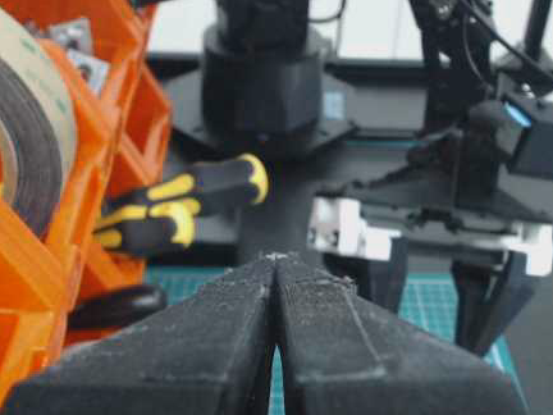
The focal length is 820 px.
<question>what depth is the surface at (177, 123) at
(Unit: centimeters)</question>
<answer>77.3 cm</answer>
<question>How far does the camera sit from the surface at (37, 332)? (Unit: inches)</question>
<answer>10.7 in</answer>
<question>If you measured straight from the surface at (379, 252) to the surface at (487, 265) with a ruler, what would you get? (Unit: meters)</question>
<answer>0.064 m</answer>
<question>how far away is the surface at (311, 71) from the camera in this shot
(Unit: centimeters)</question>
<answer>75.0 cm</answer>
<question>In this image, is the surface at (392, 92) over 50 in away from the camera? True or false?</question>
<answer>false</answer>
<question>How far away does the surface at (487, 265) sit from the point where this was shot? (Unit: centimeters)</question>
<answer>42.8 cm</answer>
